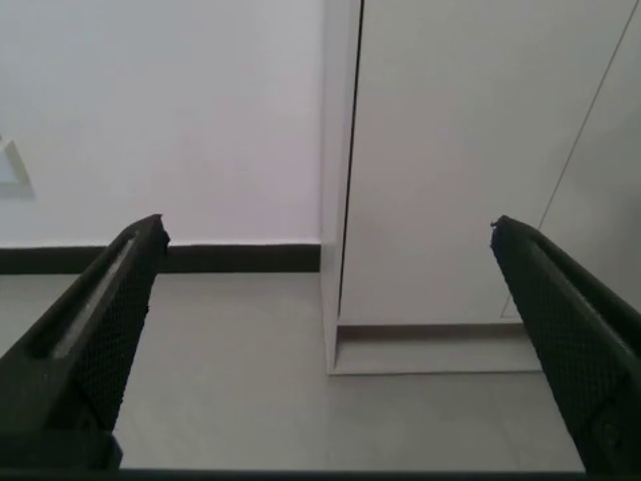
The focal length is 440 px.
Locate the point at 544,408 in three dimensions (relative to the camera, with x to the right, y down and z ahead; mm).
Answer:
(318, 239, 630)

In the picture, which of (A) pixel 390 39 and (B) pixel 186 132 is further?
(B) pixel 186 132

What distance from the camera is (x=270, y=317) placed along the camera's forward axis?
0.715 m

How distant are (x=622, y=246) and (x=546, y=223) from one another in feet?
0.348

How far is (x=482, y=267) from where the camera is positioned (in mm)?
517

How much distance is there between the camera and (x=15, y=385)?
0.222ft

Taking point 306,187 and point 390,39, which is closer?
point 390,39

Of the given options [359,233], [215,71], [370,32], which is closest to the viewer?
[370,32]

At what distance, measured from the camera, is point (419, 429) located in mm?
592

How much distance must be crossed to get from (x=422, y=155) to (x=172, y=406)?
0.473 m

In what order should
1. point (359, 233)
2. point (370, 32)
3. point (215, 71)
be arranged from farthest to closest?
point (215, 71)
point (359, 233)
point (370, 32)

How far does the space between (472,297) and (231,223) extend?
0.401m

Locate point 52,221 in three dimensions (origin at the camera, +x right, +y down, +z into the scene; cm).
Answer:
(-45.5, -3.3, 70.5)

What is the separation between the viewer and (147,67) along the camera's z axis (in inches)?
22.70

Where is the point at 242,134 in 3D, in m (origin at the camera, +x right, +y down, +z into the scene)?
(-0.118, -0.158, 0.642)

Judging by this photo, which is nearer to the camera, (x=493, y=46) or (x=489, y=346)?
(x=493, y=46)

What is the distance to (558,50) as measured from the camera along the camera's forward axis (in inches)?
14.53

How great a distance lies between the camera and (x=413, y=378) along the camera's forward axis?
0.651 metres

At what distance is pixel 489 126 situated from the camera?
0.405m

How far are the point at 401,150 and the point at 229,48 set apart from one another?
0.305 meters

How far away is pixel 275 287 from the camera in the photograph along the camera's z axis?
2.495ft

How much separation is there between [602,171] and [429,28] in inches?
9.38

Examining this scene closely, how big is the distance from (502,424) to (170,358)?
48.9 centimetres
